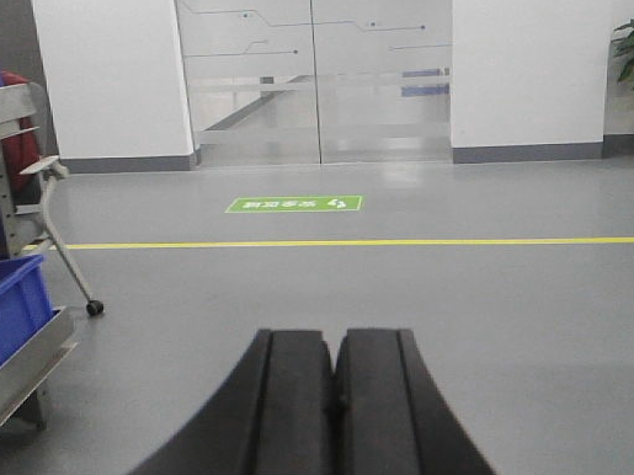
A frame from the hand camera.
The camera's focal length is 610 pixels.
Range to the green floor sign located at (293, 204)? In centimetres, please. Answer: Roughly 331.3 cm
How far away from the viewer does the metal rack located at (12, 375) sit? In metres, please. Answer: Roughly 1.279 m
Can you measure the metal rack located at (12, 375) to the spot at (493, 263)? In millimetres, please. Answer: Roughly 1753 mm
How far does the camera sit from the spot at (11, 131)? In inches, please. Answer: Roughly 51.1 in
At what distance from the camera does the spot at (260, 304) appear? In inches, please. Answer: Roughly 87.2 in
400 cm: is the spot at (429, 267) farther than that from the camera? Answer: No
